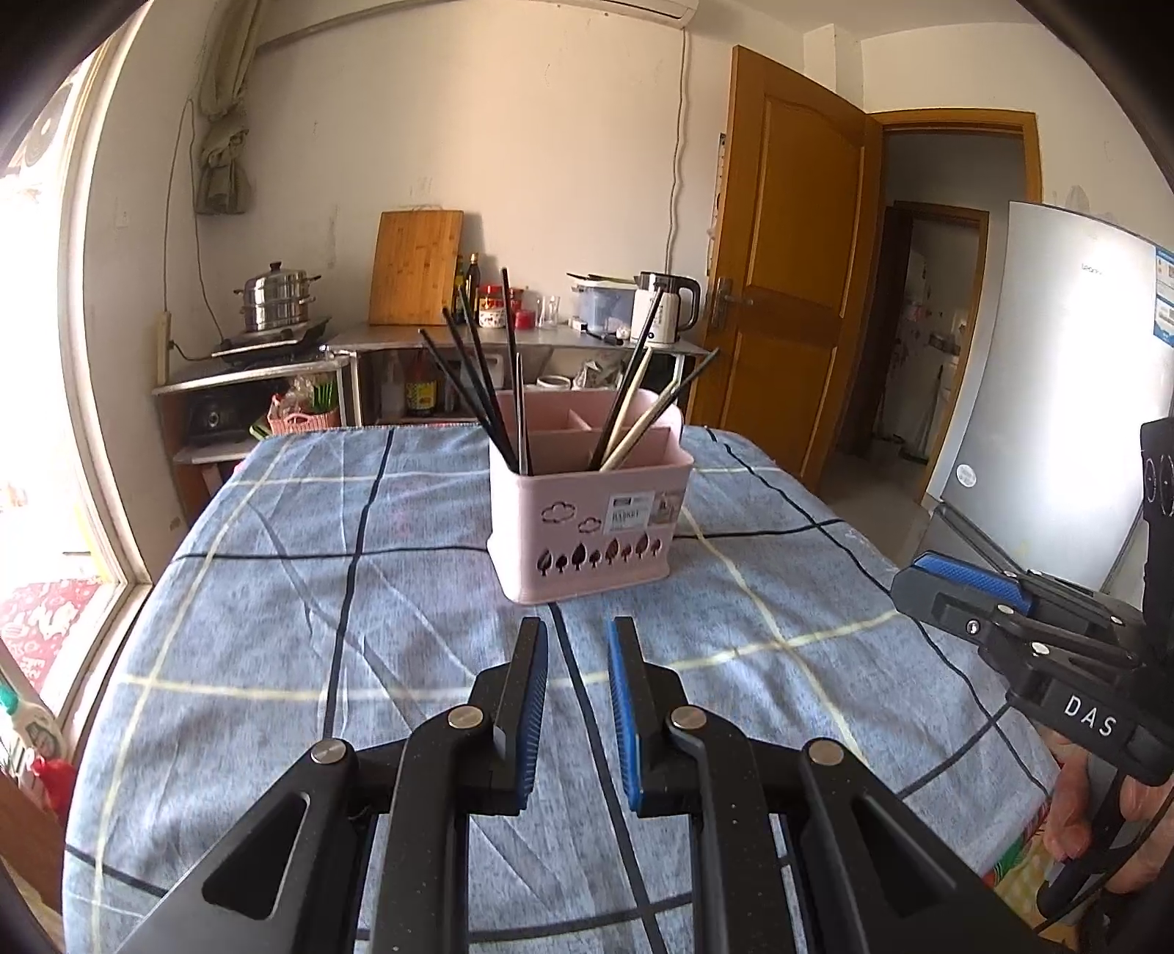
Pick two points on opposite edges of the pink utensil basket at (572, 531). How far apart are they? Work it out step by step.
Actual size ≈ 17.3 cm
Edge pixels: (588, 594), (592, 390)
Size in the image = √((592 - 588)² + (594 - 390)²) = 204 px
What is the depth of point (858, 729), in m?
0.25
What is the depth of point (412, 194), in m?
1.25
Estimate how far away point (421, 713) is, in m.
0.24
